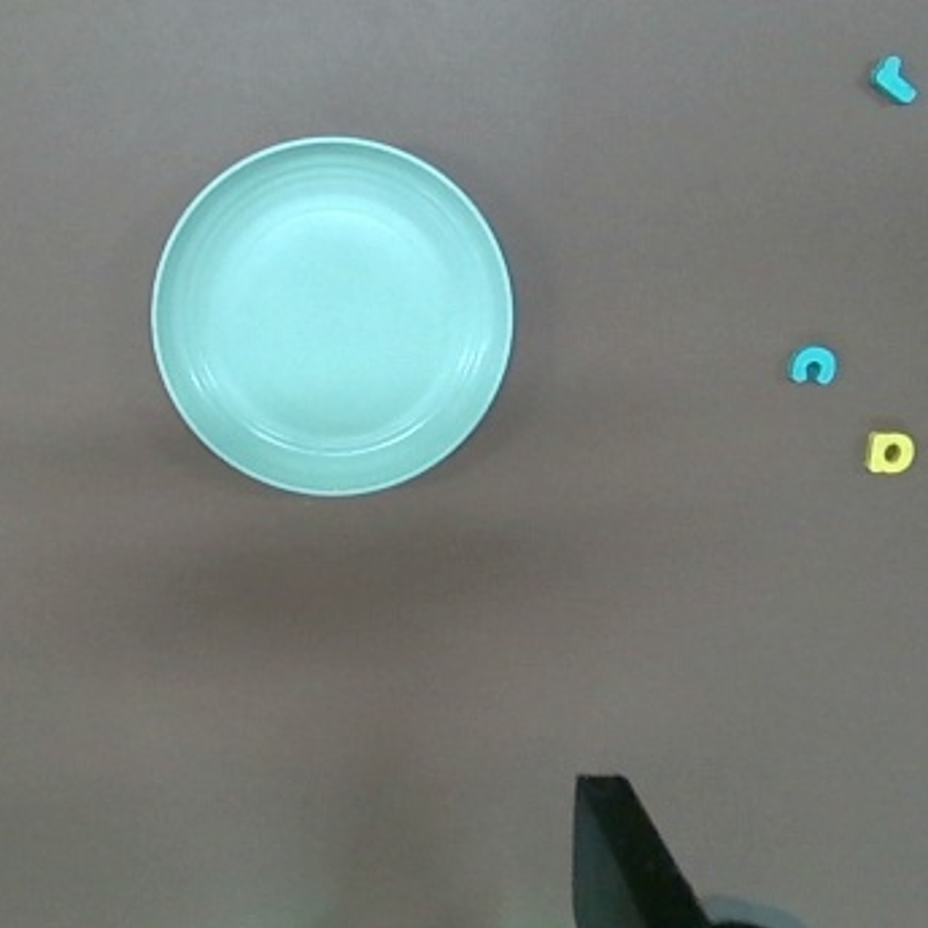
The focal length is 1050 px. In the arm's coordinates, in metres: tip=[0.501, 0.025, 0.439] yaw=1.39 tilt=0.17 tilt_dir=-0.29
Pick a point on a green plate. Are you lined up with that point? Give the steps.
Green plate: at (335, 290)
Spot straight below the gripper: (329, 317)
Offset right in the image ≈ 0.004 m
Offset up in the image ≈ 0.015 m
Image right, in the arm's axes = (cos(yaw), sin(yaw)) = (cos(1.39), sin(1.39)) = (0.180, 0.984)
Image up, in the arm's axes = (-sin(yaw), cos(yaw)) = (-0.984, 0.180)
Move = offset right × image right + offset up × image up = 0.004 × (0.180, 0.984) + 0.015 × (-0.984, 0.180) = (-0.014, 0.007) m
Target = tip + move = (0.501, 0.025) + (-0.014, 0.007) = (0.487, 0.032) m
Distance to move = √((-0.014)² + 0.007²) = 0.016 m
Lined up (within 0.02 m)? 0.016 < 0.02, so yes
